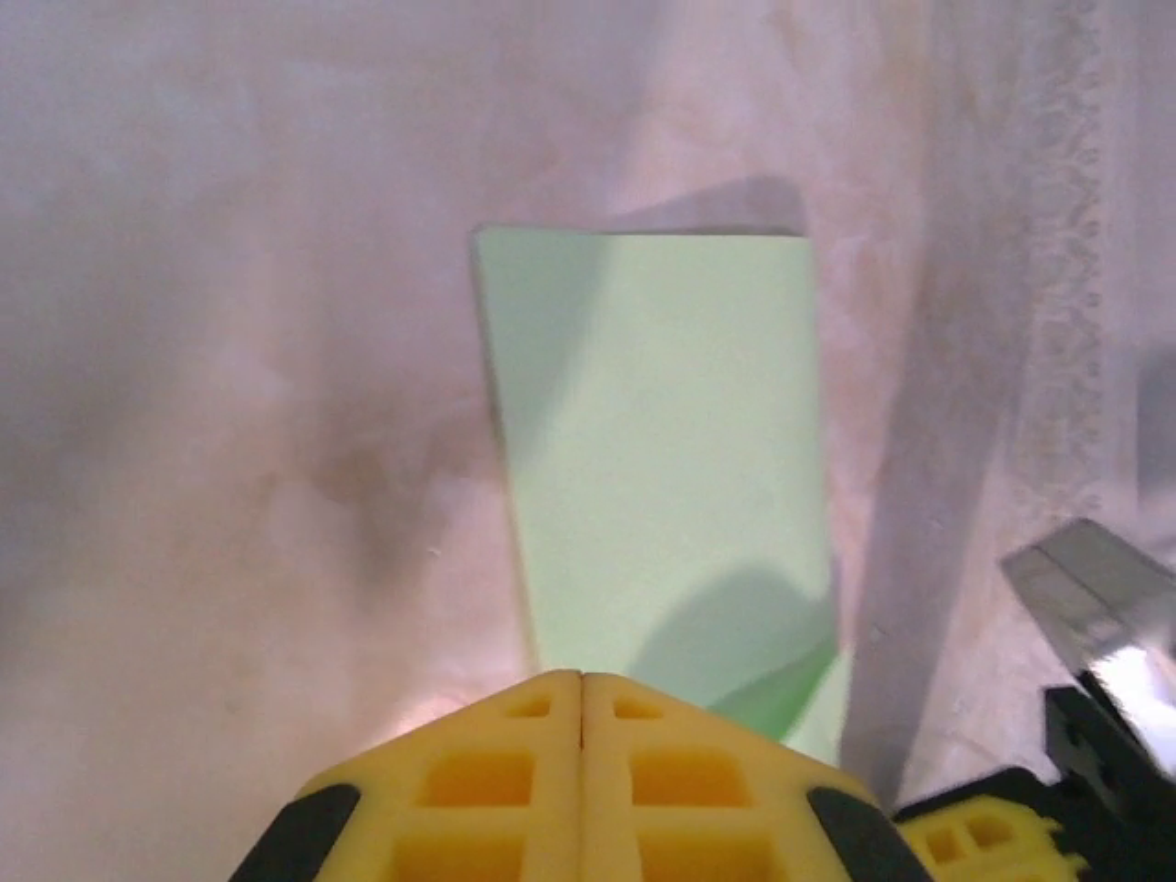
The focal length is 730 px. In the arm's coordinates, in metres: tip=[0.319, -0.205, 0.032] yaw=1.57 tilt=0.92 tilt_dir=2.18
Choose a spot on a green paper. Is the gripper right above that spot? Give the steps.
Green paper: pixel (655, 357)
Where the gripper would land: (486, 679)
Offset right in the image ≈ 0.037 m
Offset up in the image ≈ 0.051 m
Image right, in the arm's axes = (cos(yaw), sin(yaw)) = (cos(1.57), sin(1.57)) = (0.001, 1.000)
Image up, in the arm's axes = (-sin(yaw), cos(yaw)) = (-1.000, 0.001)
Move = offset right * image right + offset up * image up = 0.037 * (0.001, 1.000) + 0.051 * (-1.000, 0.001) = (-0.051, 0.037) m
Target = tip + move = (0.319, -0.205) + (-0.051, 0.037) = (0.268, -0.168) m
Length of the move = sqrt((-0.051)^2 + 0.037^2) = 0.063 m
Lined up (within 0.02 m)? 0.063 >= 0.02, so no
